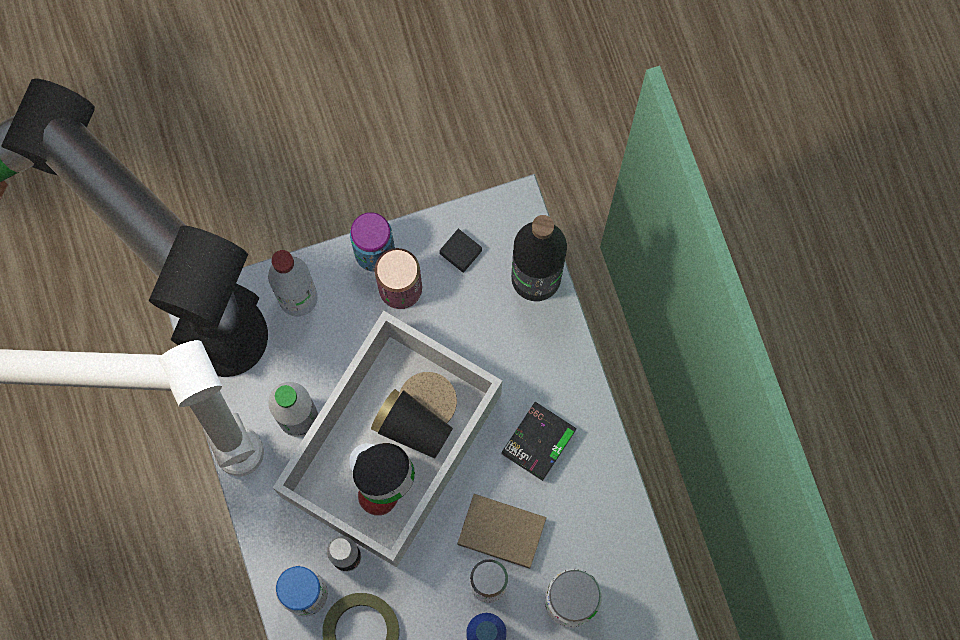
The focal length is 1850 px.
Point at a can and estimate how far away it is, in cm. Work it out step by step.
Location: (398, 278)
Endpoints: (377, 281), (420, 275)
Size in the image = sqrt((420 - 377)^2 + (281 - 275)^2) = 43 px
Real size ≈ 6.4 cm
Depth = focal length * real size / size in the image = 1850 * 6.4 / 43 = 275.3 cm
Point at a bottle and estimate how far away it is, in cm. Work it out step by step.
Location: (292, 408)
Endpoints: (276, 420), (309, 397)
Size in the image = sqrt((309 - 276)^2 + (420 - 397)^2) = 40 px
Real size ≈ 5.8 cm
Depth = focal length * real size / size in the image = 1850 * 5.8 / 40 = 268.2 cm
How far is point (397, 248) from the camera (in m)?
2.693
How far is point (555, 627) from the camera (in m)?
2.696
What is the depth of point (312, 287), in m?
2.714
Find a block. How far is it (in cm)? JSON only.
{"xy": [460, 250], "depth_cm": 279.2}
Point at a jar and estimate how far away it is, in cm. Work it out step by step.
Location: (573, 598)
Endpoints: (552, 619), (593, 577)
Size in the image = sqrt((593 - 552)^2 + (619 - 577)^2) = 59 px
Real size ≈ 8.4 cm
Depth = focal length * real size / size in the image = 1850 * 8.4 / 59 = 263.4 cm
